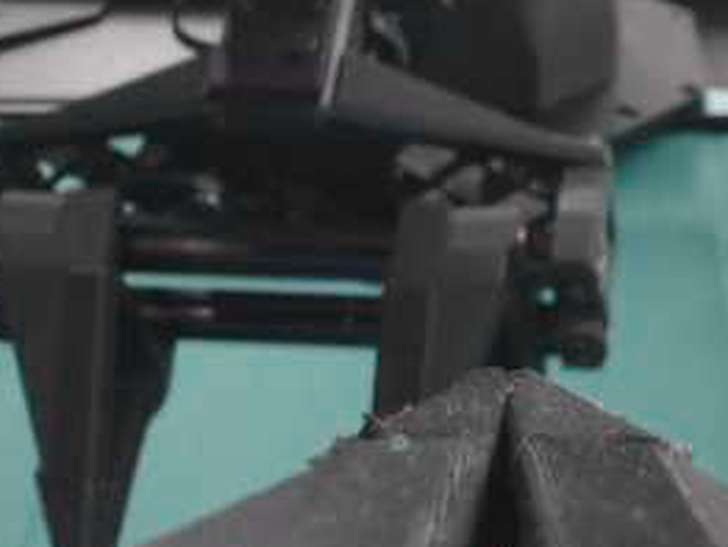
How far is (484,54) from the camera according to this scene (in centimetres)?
64.8

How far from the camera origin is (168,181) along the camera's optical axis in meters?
0.329

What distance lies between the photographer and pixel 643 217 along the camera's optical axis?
625 millimetres

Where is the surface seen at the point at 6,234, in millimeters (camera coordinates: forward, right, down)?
(316, -62, -7)

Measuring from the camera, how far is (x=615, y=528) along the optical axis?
0.259ft

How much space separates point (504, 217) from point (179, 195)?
6.5 centimetres

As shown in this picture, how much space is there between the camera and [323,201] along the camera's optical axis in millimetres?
325

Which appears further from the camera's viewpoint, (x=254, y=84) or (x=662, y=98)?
(x=662, y=98)

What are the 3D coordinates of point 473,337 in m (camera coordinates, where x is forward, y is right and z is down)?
(0.290, 0.018, 0.010)

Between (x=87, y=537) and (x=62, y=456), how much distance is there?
0.015 meters

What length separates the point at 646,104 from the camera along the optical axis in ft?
2.211

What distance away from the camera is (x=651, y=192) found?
0.638 meters

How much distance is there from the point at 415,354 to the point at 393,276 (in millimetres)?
14

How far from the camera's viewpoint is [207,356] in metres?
0.556

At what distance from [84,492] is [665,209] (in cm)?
35.9

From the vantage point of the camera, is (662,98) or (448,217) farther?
(662,98)

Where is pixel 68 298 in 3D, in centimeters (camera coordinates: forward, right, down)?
(31.3, -5.2, 0.4)

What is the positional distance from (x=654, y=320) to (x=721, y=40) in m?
0.218

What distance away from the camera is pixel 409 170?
0.323 m

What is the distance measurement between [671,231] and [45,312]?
347 mm

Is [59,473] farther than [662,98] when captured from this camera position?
No
